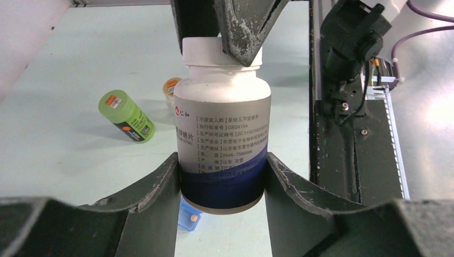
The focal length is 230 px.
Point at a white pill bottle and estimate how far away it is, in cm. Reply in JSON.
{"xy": [222, 96], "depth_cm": 9.8}
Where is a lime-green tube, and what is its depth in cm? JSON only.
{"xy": [117, 106], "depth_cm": 35.7}
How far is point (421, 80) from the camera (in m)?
0.422
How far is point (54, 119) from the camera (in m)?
0.503
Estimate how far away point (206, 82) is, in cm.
10.1
